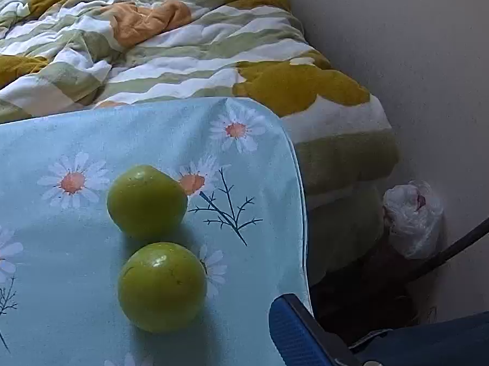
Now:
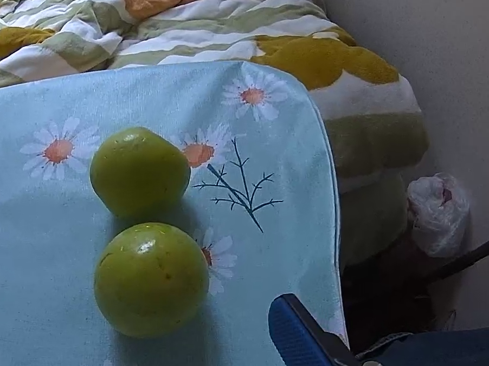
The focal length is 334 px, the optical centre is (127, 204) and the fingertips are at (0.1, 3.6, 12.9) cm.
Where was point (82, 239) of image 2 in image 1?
[100, 257]
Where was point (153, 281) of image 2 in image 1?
[167, 287]
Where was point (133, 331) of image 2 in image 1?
[152, 327]
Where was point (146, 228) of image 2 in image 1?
[158, 247]
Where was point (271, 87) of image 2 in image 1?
[252, 121]
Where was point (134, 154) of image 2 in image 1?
[144, 189]
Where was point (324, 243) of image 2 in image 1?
[295, 254]
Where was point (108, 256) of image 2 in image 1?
[130, 269]
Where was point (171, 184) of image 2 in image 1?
[173, 211]
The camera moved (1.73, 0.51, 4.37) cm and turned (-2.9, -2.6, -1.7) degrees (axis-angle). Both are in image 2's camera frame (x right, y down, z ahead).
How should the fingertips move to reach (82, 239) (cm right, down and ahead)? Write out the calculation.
Match in image 1: (100, 257)
Lens distortion: small
Corrected for the turn = (100, 257) rotated by (2.9, 2.6, 1.7) degrees = (114, 239)
Disparity in x = 114 - 82 = 32 px
Pixels from centre = 114 - 127 = -13 px
Depth = (focal length × move right - pixels from centre × move ahead) / disparity = (334 × 1.73 - (-13) × 4.37) / 32 = (577.82 - (-56.81)) / 32 = 634.63 / 32 = 19.8 cm
Right of the camera = (x - centre x) × depth / focal length = (82 - 127) × 19.8 / 334 = -2.7 cm
Down from the camera = (y - centre y) × depth / focal length = (239 - 204) × 19.8 / 334 = 2.1 cm
From the fingertips = (right, down, depth) - fingertips = (-2.7, 2.1, 19.8) - (0.1, 3.6, 12.9) = (-2.8, -1.5, 6.9) cm
Would closing now pinch that exact spot? no
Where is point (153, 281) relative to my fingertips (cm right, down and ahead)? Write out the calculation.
Match in image 1: (167, 287)
Lens distortion: small
Corrected for the turn = (167, 287) rotated by (2.9, 2.6, 1.7) degrees = (180, 271)
Disparity in x = 180 - 153 = 27 px
Pixels from centre = 180 - 127 = 53 px
Depth = (focal length × move right - pixels from centre × move ahead) / disparity = (334 × 1.73 - 53 × 4.37) / 27 = (577.82 - 231.61) / 27 = 346.21 / 27 = 12.8 cm
Right of the camera = (x - centre x) × depth / focal length = (153 - 127) × 12.8 / 334 = 1.0 cm
Down from the camera = (y - centre y) × depth / focal length = (281 - 204) × 12.8 / 334 = 3.0 cm
From the fingertips = (right, down, depth) - fingertips = (1.0, 3.0, 12.8) - (0.1, 3.6, 12.9) = (0.9, -0.6, -0.1) cm
Would closing now pinch that exact spot? yes
